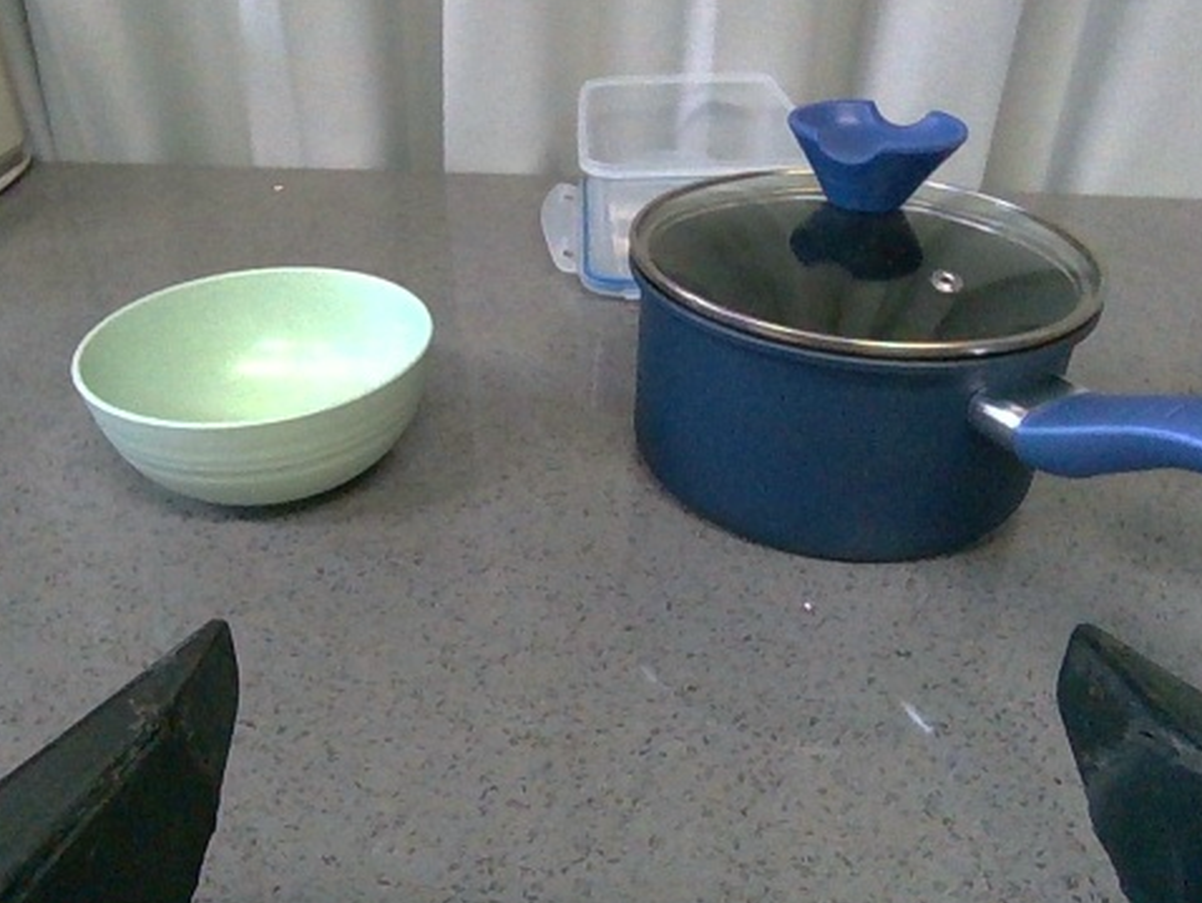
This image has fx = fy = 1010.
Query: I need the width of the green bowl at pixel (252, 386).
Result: 0.120 m
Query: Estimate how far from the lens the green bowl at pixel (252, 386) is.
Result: 0.427 m
